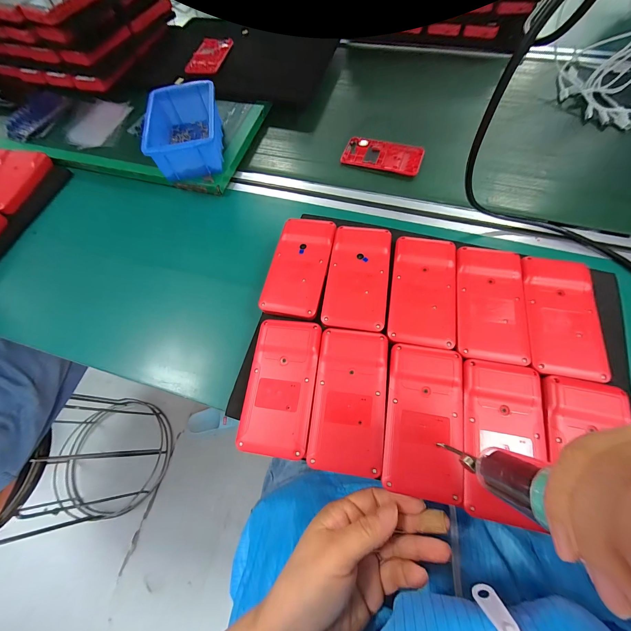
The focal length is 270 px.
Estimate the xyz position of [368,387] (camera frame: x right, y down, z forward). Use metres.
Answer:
(0.046, 0.063, 0.238)

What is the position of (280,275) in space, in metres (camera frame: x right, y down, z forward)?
(-0.038, -0.043, 0.293)

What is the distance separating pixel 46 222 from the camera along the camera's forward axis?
42.5 cm

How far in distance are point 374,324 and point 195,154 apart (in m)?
0.342

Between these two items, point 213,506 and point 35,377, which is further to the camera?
point 213,506

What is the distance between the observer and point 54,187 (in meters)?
0.436

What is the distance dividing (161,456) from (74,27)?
1.090 metres

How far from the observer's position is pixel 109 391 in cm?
94.1

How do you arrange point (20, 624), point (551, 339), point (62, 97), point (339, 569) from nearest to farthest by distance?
1. point (339, 569)
2. point (551, 339)
3. point (62, 97)
4. point (20, 624)

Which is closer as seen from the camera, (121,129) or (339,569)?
(339,569)

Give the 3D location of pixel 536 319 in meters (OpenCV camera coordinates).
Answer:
(0.205, 0.004, 0.251)

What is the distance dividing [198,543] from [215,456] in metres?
0.263

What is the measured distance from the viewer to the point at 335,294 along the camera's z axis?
277 mm

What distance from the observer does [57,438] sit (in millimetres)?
917

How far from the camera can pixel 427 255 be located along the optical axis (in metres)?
0.284

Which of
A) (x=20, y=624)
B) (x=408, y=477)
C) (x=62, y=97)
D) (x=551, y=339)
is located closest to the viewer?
(x=408, y=477)

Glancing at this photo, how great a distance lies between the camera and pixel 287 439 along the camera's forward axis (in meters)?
0.230

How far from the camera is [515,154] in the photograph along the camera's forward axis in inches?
18.36

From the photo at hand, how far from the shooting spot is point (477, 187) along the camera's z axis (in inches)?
20.14

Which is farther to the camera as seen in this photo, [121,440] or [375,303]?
[121,440]

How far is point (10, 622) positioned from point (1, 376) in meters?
1.079

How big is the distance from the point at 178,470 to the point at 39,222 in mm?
873

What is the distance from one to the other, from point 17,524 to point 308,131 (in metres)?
1.235
